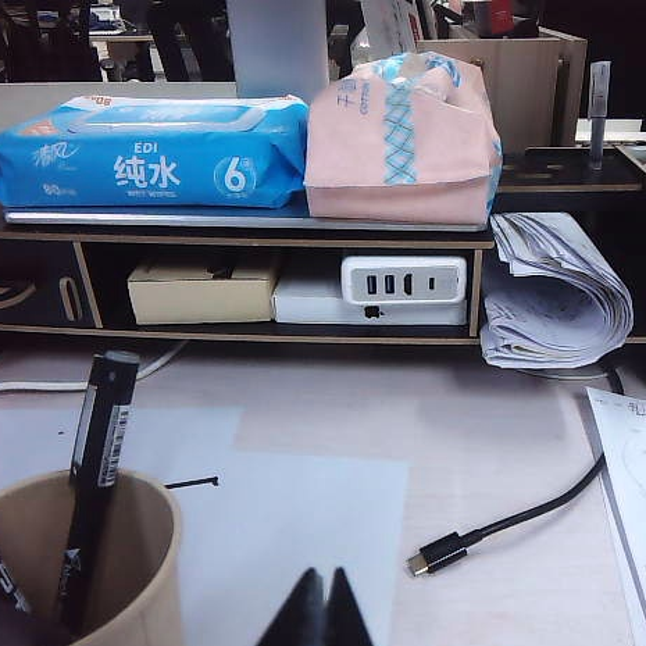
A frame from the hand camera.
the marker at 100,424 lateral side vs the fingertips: left
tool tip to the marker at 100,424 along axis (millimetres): 93
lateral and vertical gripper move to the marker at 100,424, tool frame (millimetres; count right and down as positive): -85, 50
